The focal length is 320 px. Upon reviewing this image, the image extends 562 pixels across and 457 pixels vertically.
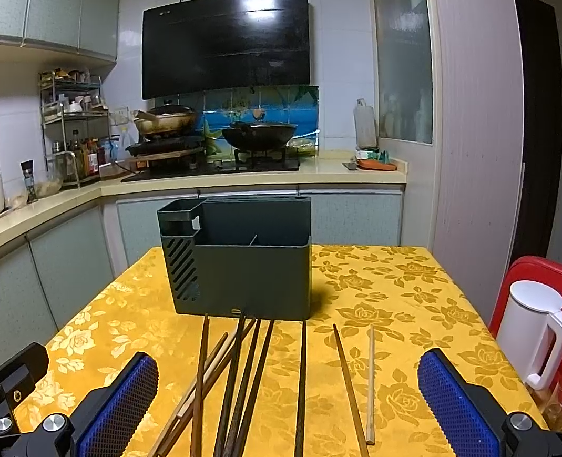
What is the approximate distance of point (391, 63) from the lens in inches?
48.13

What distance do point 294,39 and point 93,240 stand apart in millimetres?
1254

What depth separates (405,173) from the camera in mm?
1092

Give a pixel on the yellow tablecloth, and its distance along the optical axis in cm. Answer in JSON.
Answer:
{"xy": [395, 298], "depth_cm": 48.8}

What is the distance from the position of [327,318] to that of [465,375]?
21.1 cm

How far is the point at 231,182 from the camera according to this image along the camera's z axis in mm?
1145

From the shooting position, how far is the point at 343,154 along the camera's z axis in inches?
63.43

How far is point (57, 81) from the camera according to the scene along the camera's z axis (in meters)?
1.136

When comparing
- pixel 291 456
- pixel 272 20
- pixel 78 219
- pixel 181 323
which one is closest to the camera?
pixel 291 456

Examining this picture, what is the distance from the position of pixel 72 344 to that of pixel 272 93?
1482 millimetres

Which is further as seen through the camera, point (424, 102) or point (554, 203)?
point (554, 203)

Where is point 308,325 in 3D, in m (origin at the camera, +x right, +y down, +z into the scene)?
(0.039, 0.135, 0.435)

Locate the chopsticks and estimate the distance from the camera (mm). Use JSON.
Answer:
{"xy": [239, 400], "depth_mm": 297}

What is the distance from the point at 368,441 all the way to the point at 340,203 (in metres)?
0.961

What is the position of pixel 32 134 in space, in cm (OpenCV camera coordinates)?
(-114.1, -47.2, 112.7)

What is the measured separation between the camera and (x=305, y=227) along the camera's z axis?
44.9 centimetres

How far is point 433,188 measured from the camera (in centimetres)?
85.3

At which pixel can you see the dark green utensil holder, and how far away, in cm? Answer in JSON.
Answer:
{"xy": [248, 267], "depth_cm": 43.1}

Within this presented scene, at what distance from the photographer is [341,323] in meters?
0.435

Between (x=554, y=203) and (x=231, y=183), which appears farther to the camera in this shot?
(x=554, y=203)
